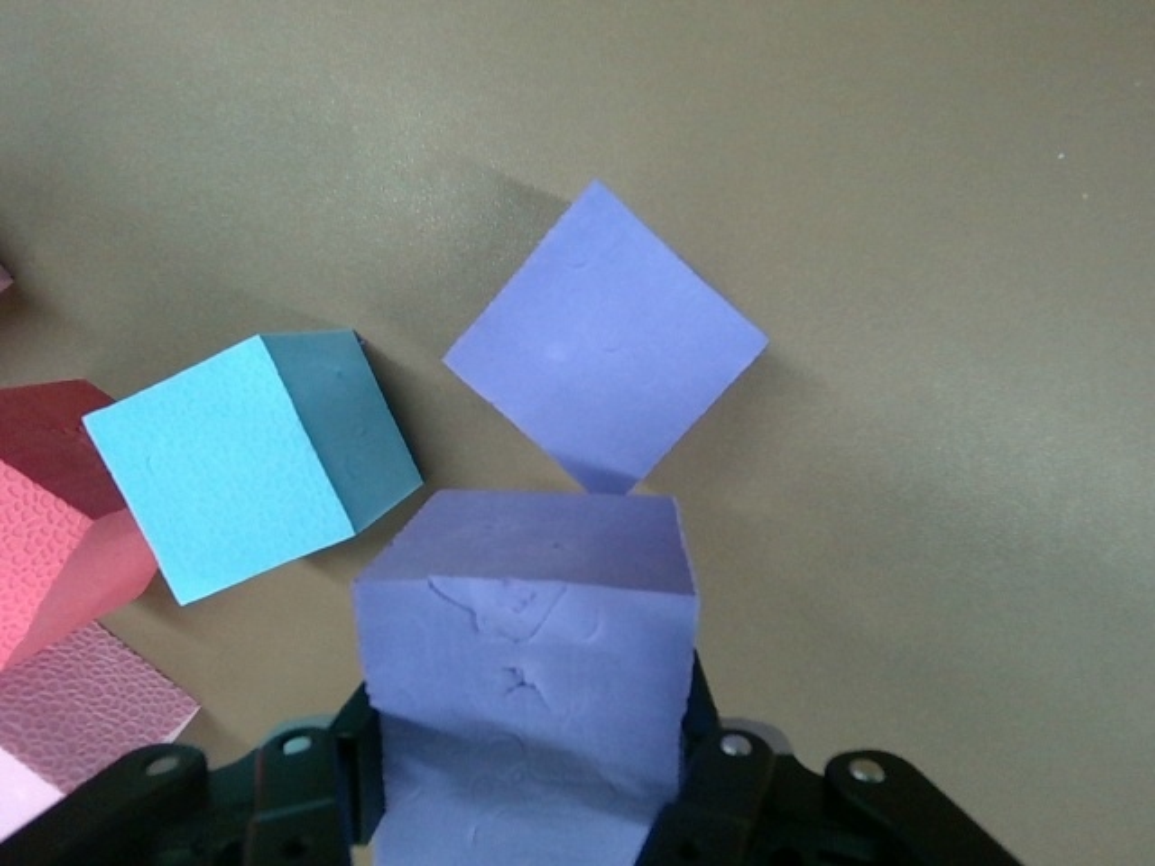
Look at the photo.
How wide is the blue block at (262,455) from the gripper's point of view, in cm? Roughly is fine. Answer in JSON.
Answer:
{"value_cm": 8}
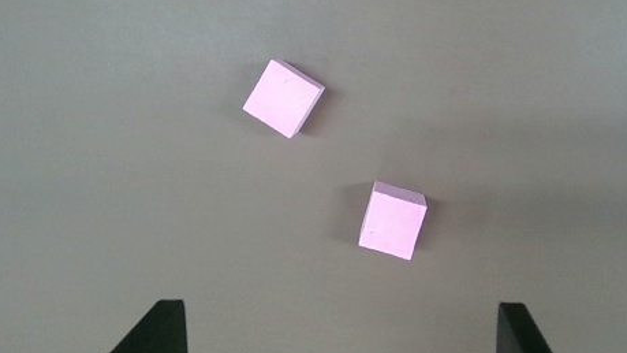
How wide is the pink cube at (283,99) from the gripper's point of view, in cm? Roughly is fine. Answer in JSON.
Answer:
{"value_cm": 6}
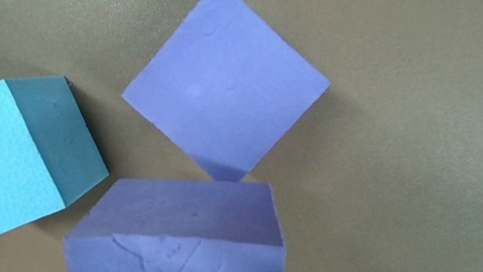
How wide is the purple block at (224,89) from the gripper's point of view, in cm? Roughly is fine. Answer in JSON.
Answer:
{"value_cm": 6}
